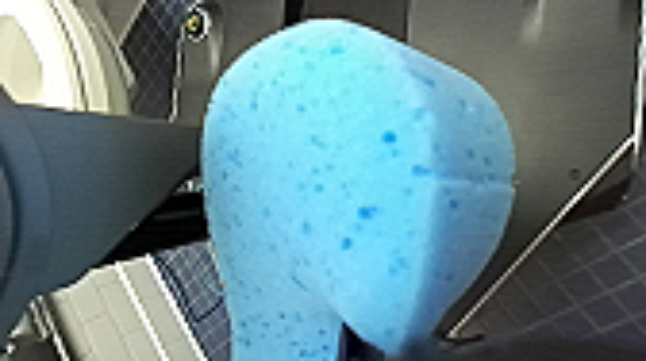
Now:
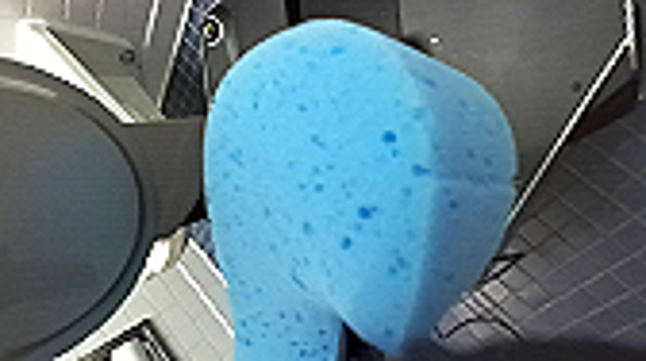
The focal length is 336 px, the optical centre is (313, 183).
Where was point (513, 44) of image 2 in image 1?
[518, 117]
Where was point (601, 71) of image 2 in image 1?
[601, 166]
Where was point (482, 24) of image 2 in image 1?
[489, 91]
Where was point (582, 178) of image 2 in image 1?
[549, 257]
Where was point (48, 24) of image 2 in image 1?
out of view
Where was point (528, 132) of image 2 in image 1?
[520, 211]
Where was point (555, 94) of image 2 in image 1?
[553, 178]
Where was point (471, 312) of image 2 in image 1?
out of view
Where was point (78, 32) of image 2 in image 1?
out of view
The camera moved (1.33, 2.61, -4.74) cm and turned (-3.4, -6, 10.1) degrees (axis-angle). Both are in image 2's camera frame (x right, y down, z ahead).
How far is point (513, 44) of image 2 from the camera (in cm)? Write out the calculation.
Same point in image 1: (518, 117)
Lens distortion: small
Without the rotation = (518, 117) rotated by (3.4, 6, -10.1) degrees = (555, 49)
Disparity in x = 555 - 513 = 42 px
Pixels from centre = 555 - 313 = 242 px
Depth = (focal length * move right - pixels from centre * move ahead) / disparity = (336 * 1.33 - 242 * (-4.74)) / 42 = (446.88 - (-1147.08)) / 42 = 1593.96 / 42 = 38.0 cm
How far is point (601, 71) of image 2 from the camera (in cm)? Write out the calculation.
Same point in image 1: (601, 166)
Lens distortion: small
Without the rotation = (601, 166) rotated by (3.4, 6, -10.1) degrees = (661, 84)
Disparity in x = 661 - 601 = 60 px
Pixels from centre = 661 - 313 = 348 px
Depth = (focal length * move right - pixels from centre * move ahead) / disparity = (336 * 1.33 - 348 * (-4.74)) / 60 = (446.88 - (-1649.52)) / 60 = 2096.4 / 60 = 34.9 cm
